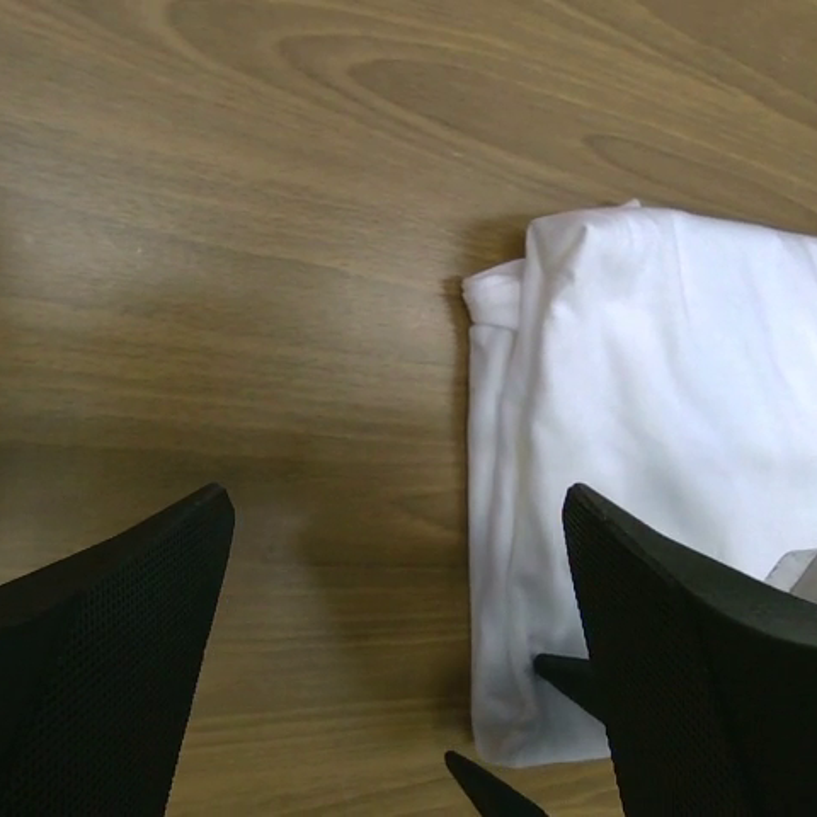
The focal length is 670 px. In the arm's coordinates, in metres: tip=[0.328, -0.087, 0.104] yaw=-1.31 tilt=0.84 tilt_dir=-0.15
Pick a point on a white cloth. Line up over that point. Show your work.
White cloth: pixel (729, 375)
Where the gripper would land: (299, 442)
Gap right in the image ≈ 0.172 m
Gap up in the image ≈ 0.019 m
Image right, in the arm's axes = (cos(yaw), sin(yaw)) = (cos(-1.31), sin(-1.31)) = (0.258, -0.966)
Image up, in the arm's axes = (-sin(yaw), cos(yaw)) = (0.966, 0.258)
Move = gap right * image right + gap up * image up = 0.172 * (0.258, -0.966) + 0.019 * (0.966, 0.258) = (0.063, -0.161) m
Goal = tip + move = (0.328, -0.087) + (0.063, -0.161) = (0.391, -0.248) m
Length of the move = sqrt(0.063^2 + (-0.161)^2) = 0.173 m
Lined up to begin with (within 0.02 m)? 0.173 >= 0.02, so no
